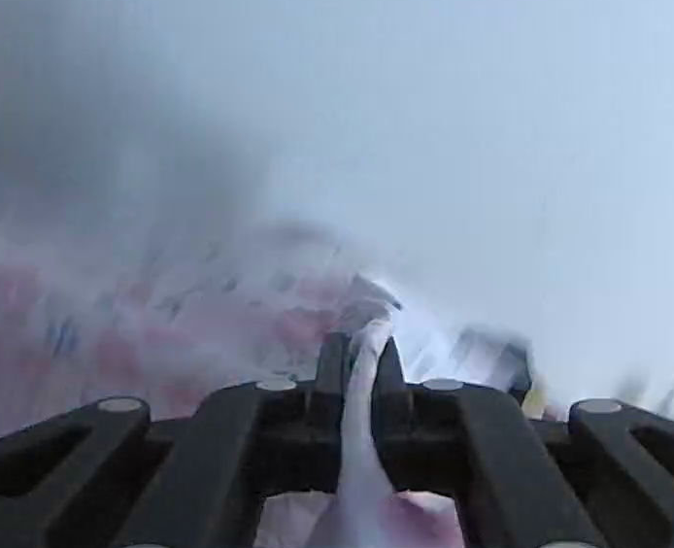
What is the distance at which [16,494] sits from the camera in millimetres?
76

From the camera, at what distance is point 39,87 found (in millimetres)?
641

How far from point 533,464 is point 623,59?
494 millimetres

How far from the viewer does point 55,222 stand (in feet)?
2.261

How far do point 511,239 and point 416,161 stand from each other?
100 millimetres

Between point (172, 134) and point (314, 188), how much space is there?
0.138m

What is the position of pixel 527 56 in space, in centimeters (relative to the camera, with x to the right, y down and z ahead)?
(14.5, -16.2, 51.4)

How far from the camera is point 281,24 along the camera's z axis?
21.96 inches

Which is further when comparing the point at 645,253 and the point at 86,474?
the point at 645,253

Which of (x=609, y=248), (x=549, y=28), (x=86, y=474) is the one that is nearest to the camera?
(x=86, y=474)

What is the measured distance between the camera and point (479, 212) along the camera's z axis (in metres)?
0.572

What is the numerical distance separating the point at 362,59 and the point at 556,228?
205mm

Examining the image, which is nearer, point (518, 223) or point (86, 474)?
point (86, 474)

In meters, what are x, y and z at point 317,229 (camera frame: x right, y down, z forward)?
(-0.016, -0.035, 0.573)

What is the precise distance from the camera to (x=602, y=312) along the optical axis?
1.885 ft

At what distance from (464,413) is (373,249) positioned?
1.698 feet

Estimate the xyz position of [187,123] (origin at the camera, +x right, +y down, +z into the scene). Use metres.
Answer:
(-0.131, -0.129, 0.613)

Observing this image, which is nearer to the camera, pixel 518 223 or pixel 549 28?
pixel 549 28

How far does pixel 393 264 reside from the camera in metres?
0.608

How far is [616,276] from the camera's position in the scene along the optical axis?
1.838 feet

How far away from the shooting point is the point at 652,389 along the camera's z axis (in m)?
0.587

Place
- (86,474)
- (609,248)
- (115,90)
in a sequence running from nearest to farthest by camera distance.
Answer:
(86,474) < (609,248) < (115,90)

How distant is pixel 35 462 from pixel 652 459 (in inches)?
2.81
